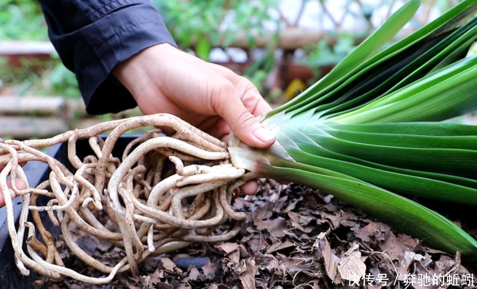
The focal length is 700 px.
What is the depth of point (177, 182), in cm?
70.4
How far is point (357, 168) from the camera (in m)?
0.699
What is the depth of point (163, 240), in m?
0.727
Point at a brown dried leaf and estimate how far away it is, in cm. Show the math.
Position in the image: (329, 259)
Opposite edges: (323, 237), (335, 280)
Size in the image = sqrt((335 - 323)**2 + (280 - 237)**2) = 45 px
Actual size ~ 4.2 cm
Distance from the camera = focal length * actual size / size in the image = 700 * 4.2 / 45 = 65.3 cm
